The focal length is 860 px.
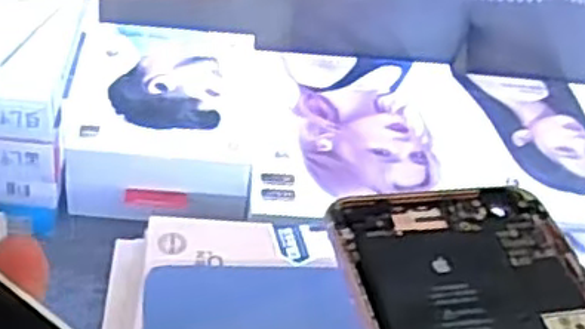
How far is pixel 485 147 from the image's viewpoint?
2.261ft

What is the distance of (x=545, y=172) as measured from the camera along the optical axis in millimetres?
681

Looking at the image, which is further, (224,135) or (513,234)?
(224,135)

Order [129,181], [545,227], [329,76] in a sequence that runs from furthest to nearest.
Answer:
1. [329,76]
2. [129,181]
3. [545,227]

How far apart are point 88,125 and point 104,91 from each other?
0.132 ft

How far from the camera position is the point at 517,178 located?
67.1cm

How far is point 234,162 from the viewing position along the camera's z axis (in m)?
0.630

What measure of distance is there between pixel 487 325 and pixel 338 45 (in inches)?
21.07

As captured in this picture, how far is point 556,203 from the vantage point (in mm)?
656

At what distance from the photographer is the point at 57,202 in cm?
60.9

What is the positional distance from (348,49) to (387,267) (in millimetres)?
521

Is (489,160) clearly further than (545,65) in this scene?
No

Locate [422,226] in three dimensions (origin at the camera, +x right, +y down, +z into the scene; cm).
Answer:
(4.3, 2.1, 29.3)

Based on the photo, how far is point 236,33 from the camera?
0.737m

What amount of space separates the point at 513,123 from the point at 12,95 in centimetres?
40.3

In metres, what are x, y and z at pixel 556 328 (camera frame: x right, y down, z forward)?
(0.078, 0.049, 0.264)

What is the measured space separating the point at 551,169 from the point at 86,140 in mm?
357

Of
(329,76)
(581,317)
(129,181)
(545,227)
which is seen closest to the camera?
(581,317)

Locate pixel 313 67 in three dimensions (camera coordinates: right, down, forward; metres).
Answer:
(0.017, -0.083, 0.731)

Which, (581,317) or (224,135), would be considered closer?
(581,317)

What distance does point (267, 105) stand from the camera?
0.681 metres

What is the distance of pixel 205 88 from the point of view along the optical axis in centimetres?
67.2

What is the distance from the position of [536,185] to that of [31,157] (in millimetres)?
374
